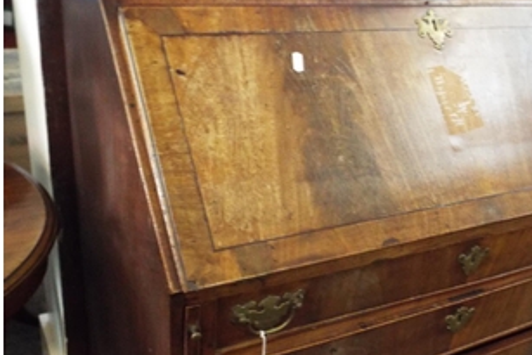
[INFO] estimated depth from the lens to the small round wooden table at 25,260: 1132 millimetres
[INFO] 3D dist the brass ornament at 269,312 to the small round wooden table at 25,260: 379 millimetres
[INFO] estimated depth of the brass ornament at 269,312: 998 millimetres
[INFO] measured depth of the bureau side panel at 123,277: 1133 millimetres
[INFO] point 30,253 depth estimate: 1147 millimetres
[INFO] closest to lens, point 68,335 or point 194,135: Point 194,135
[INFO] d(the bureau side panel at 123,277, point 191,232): 245 millimetres
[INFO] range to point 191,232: 932 millimetres
